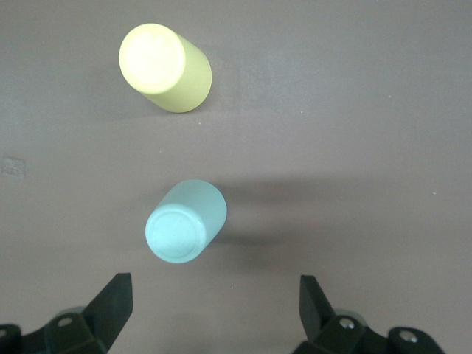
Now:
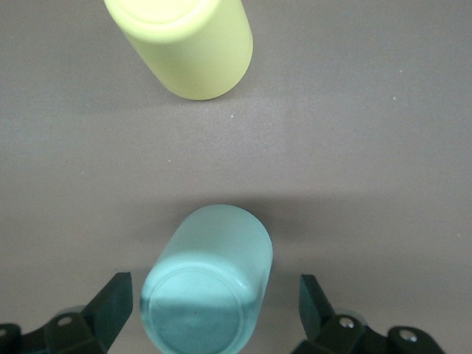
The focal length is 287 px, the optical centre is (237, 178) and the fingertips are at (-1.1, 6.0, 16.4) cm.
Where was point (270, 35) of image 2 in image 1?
[223, 70]
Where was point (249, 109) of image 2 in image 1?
[210, 118]
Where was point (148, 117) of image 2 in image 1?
[145, 123]
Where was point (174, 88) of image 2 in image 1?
[162, 106]
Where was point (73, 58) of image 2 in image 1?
[95, 84]
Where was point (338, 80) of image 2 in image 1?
[265, 99]
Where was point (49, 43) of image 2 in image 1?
[78, 75]
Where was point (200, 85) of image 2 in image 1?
[178, 106]
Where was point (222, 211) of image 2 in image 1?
[194, 184]
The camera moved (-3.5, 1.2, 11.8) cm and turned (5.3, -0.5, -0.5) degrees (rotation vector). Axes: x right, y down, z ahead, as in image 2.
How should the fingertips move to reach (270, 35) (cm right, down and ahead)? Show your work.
In image 1: (223, 70)
Lens distortion: small
Without the rotation = (223, 70) rotated by (-5.3, 0.5, 0.5) degrees = (227, 99)
Shift in y = 99 - 35 = 64 px
Pixels from centre = 99 - 178 = -79 px
Depth = (focal length * move down - pixels from centre * move ahead) / shift = (287 * 1.2 - (-79) * 11.8) / 64 = (344.4 - (-932.2)) / 64 = 1276.6 / 64 = 19.9 cm
Right of the camera = (x - centre x) * depth / focal length = (270 - 237) * 19.9 / 287 = 2.3 cm
Down from the camera = (y - centre y) * depth / focal length = (35 - 178) * 19.9 / 287 = -9.9 cm
From the fingertips = (right, down, depth) - fingertips = (2.3, -9.9, 19.9) - (-1.1, 6.0, 16.4) = (3.4, -15.9, 3.5) cm
Between the fingers? no
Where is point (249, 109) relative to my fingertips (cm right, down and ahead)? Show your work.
In image 1: (210, 118)
Lens distortion: small
Without the rotation = (210, 118) rotated by (-5.3, 0.5, 0.5) degrees = (213, 145)
Shift in x = 213 - 249 = -36 px
Pixels from centre = 213 - 237 = -24 px
Depth = (focal length * move right - pixels from centre * move ahead) / shift = (287 * (-3.5) - (-24) * 11.8) / (-36) = (-1004.5 - (-283.2)) / (-36) = -721.3 / (-36) = 20.0 cm
Right of the camera = (x - centre x) * depth / focal length = (249 - 237) * 20.0 / 287 = 0.8 cm
Down from the camera = (y - centre y) * depth / focal length = (109 - 178) * 20.0 / 287 = -4.8 cm
From the fingertips = (right, down, depth) - fingertips = (0.8, -4.8, 20.0) - (-1.1, 6.0, 16.4) = (1.9, -10.8, 3.6) cm
Between the fingers? no
